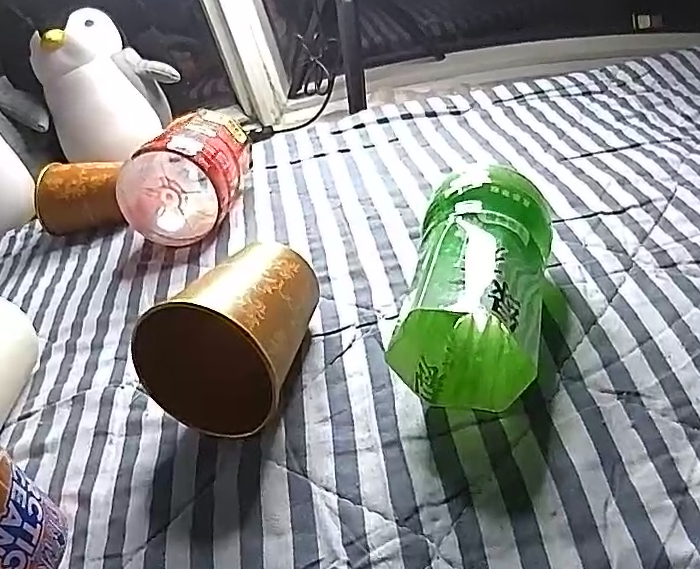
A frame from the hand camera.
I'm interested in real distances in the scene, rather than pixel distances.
How distant is point (155, 527) from point (618, 458)? Reply in plain English.
Answer:
I'd say 19.8 centimeters.
What's the as-the-crow-flies distance from point (185, 555) to point (664, 322)? Reply in plain English.
Answer:
roughly 25.0 centimeters
What's the straight distance from point (168, 383) over to point (280, 454)? Reply in plain English.
Answer:
I'd say 6.5 centimeters.
